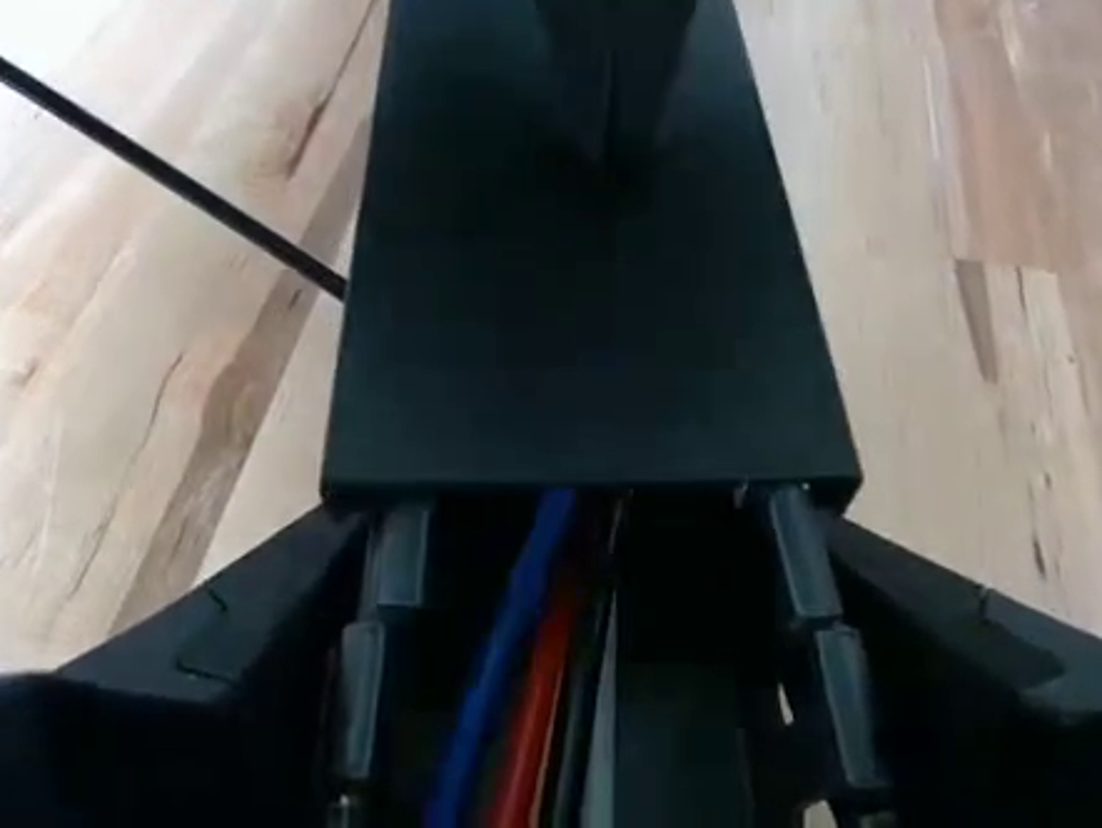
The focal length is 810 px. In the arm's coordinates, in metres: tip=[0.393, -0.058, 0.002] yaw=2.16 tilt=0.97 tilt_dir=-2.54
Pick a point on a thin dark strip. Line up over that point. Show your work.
Thin dark strip: at (123, 153)
Where the gripper would land: (577, 528)
Error right in the image ≈ -0.099 m
Error up in the image ≈ 0.104 m
Image right, in the arm's axes = (cos(yaw), sin(yaw)) = (cos(2.16), sin(2.16)) = (-0.556, 0.831)
Image up, in the arm's axes = (-sin(yaw), cos(yaw)) = (-0.831, -0.556)
Move = error right × image right + error up × image up = -0.099 × (-0.556, 0.831) + 0.104 × (-0.831, -0.556) = (-0.031, -0.140) m
Goal = tip + move = (0.393, -0.058) + (-0.031, -0.140) = (0.362, -0.198) m
Distance to move = √((-0.031)² + (-0.140)²) = 0.143 m
Lined up before moving (within 0.02 m)? 0.143 ≥ 0.02, so no
